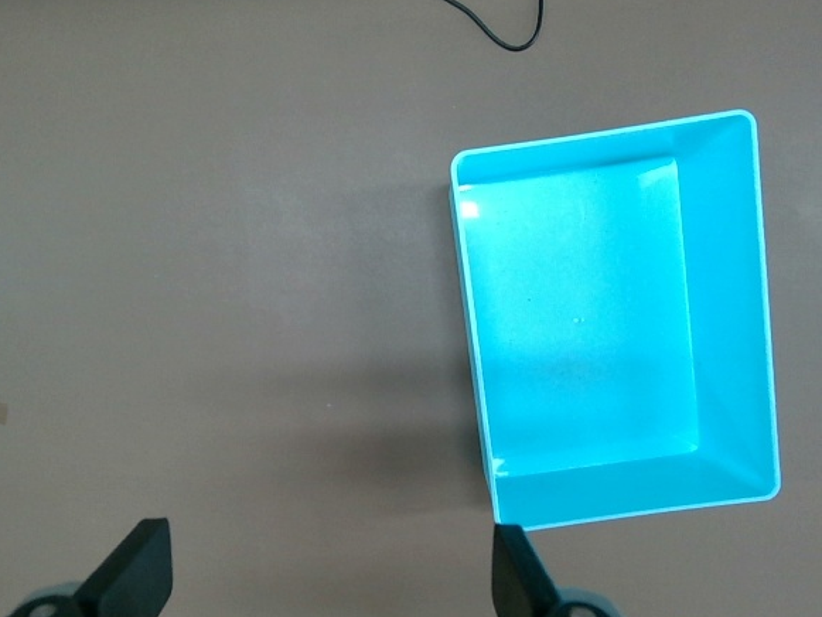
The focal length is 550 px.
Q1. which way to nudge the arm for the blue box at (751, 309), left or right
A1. Should be right.

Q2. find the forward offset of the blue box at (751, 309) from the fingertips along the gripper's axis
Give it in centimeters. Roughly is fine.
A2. Still 30 centimeters.

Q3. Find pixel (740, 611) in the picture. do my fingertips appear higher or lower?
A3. The fingertips are higher in the picture.

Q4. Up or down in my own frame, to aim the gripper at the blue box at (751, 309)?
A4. You'd move up.

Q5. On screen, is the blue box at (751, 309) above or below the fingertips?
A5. The blue box at (751, 309) appears above the fingertips in the picture.

